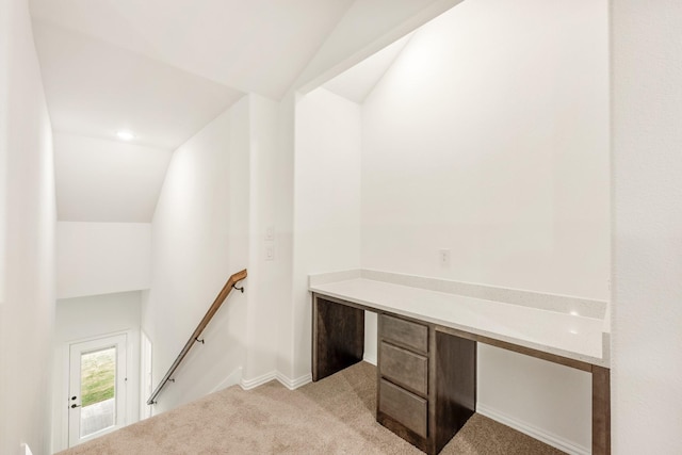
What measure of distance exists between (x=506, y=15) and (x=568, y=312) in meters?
1.81

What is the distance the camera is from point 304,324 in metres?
2.36

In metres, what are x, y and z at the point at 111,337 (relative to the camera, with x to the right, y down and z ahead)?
(-4.08, 1.95, 5.29)

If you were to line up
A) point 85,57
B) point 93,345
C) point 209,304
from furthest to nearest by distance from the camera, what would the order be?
point 93,345
point 209,304
point 85,57

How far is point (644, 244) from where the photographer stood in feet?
2.72

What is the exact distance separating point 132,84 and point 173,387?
3.53 metres

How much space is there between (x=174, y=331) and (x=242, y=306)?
6.50 ft

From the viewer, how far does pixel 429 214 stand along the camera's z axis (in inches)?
89.3

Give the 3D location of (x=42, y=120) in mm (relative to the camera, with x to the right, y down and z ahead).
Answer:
(-2090, -745, 2082)

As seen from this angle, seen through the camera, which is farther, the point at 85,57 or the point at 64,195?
the point at 64,195

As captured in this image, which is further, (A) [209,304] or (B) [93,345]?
(B) [93,345]

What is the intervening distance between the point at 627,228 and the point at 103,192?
15.9 feet

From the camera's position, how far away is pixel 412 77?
2375mm

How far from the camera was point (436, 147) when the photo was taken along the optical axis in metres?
2.23

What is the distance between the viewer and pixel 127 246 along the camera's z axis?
456cm

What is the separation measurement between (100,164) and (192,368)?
255 cm

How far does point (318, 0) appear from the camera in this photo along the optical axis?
187 centimetres

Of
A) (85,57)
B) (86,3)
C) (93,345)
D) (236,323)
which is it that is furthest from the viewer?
(93,345)

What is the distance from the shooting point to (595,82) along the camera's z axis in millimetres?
1523

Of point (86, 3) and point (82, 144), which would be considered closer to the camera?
point (86, 3)

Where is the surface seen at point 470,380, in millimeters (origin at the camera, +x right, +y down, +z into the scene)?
(826, 979, 1900)

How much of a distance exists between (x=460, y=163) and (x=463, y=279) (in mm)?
812

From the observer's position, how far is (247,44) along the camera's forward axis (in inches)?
78.2
